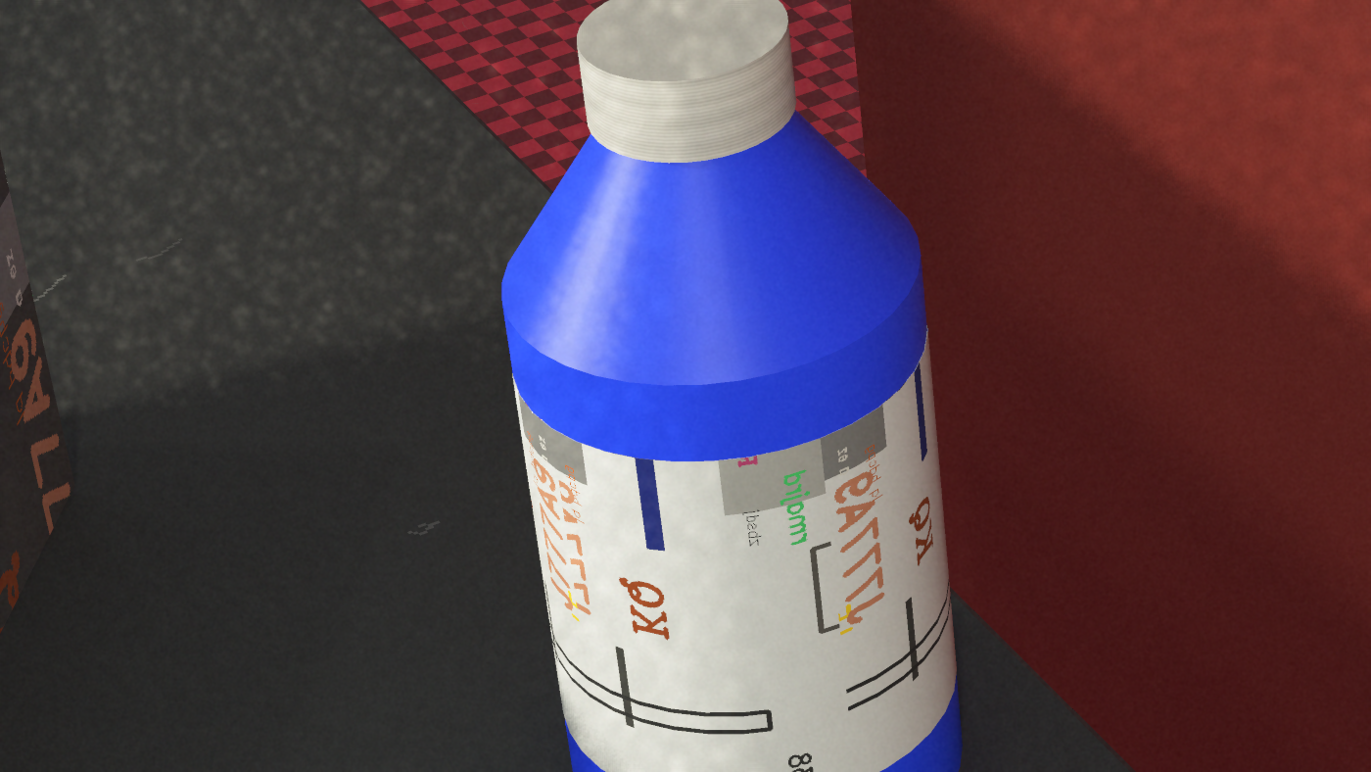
Prompt: the camera and the bottle located at (730, 421) less than 31 cm apart?
Response: No.

Prompt: Which lies at a shorter distance from the camera: the surface at (71, 92) or the surface at (656, 694)?
Response: The surface at (656, 694).

Prompt: How far back from the lens is the surface at (799, 46)?
Response: Roughly 280.6 cm.

Prompt: Where along the depth axis is the surface at (676, 603), counting from the camera?
Response: Roughly 60.5 cm.

Prompt: Tell me: the surface at (934, 386) or the surface at (813, 221), which is nearer the camera?
Response: The surface at (813, 221).

